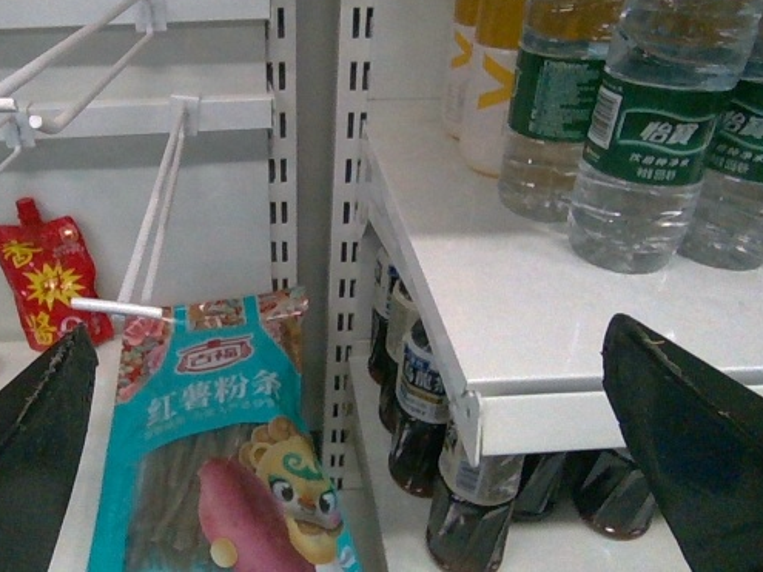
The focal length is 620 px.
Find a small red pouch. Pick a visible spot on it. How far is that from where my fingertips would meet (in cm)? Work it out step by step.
Where the fingertips would meet: at (344, 357), depth: about 10.0 cm
Small red pouch: at (45, 259), depth: about 62.9 cm
Ahead = object depth - fingertip depth = 62.9 - 10.0 = 52.9 cm
Right of the fingertips: about -25.7 cm
Down from the fingertips: about 2.1 cm
Straight-line distance = sqrt(ahead^2 + right^2 + down^2) = sqrt(52.9^2 + (-25.7)^2 + 2.1^2) = 58.8 cm
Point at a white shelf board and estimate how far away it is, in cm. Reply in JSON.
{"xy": [517, 313], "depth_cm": 34.7}
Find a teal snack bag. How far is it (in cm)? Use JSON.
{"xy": [216, 480], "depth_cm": 47.1}
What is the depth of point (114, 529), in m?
0.46
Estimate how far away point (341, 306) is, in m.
0.72
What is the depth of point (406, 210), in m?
0.45
